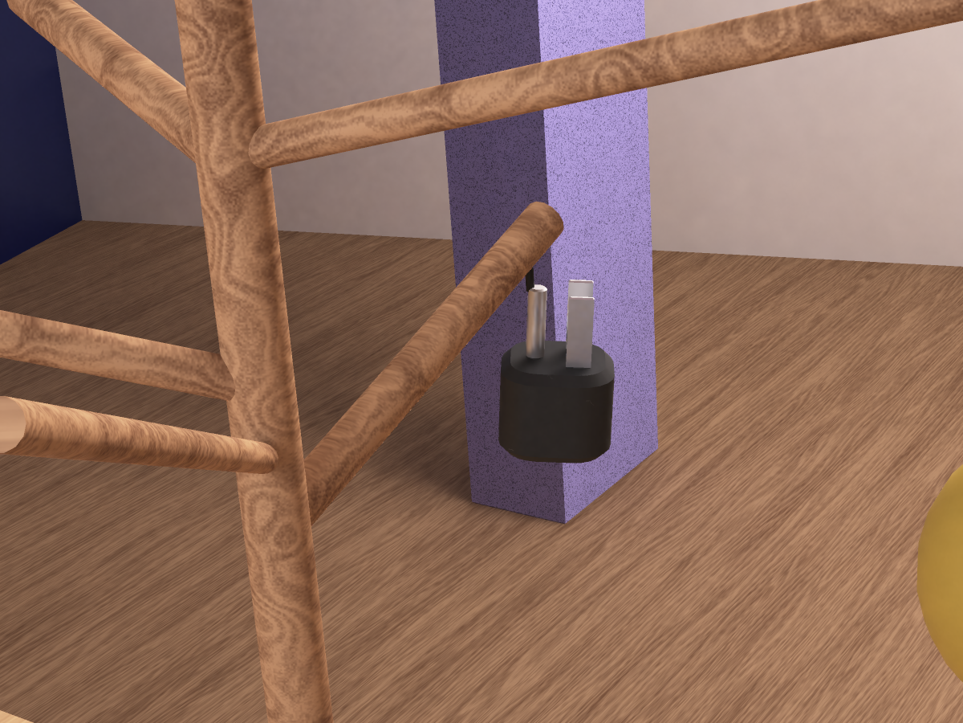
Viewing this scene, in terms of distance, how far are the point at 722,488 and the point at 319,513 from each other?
2382 mm

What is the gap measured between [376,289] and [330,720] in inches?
130.87

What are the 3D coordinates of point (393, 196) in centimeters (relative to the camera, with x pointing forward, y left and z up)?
(400.8, 20.1, 37.7)

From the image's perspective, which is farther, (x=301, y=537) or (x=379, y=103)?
(x=301, y=537)

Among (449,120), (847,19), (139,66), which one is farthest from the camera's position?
(139,66)

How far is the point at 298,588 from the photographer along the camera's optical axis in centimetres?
37.9

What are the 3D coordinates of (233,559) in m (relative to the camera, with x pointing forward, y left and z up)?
(2.609, 0.369, -0.295)

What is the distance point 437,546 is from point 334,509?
22.0cm

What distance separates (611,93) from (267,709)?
165mm

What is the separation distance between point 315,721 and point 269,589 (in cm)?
3.5

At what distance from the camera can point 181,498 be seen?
2.82 metres

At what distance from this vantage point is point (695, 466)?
2802 mm

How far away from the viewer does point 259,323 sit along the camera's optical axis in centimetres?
35.6

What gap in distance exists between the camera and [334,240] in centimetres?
404.8

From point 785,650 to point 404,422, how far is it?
970mm

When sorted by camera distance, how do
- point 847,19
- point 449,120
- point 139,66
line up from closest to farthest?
point 847,19, point 449,120, point 139,66

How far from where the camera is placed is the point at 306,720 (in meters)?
0.39

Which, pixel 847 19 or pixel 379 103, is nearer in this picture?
pixel 847 19

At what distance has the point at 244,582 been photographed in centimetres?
253.9

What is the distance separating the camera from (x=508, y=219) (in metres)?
2.50

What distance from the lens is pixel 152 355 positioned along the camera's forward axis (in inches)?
13.99

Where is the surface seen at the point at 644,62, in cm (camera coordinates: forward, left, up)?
(31.0, -2.9, 5.3)
